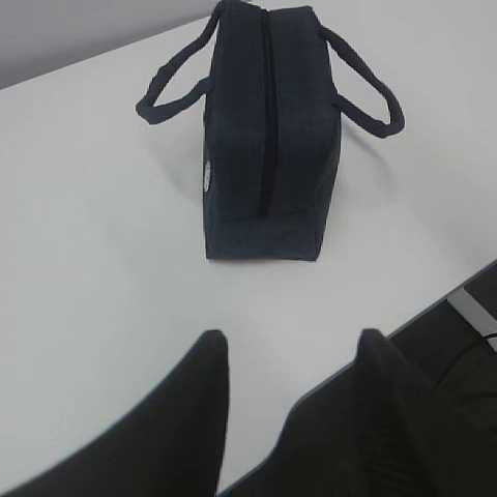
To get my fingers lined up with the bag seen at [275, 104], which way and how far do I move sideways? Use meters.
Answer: 0.010 to the left
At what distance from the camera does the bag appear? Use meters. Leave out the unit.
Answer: 0.411
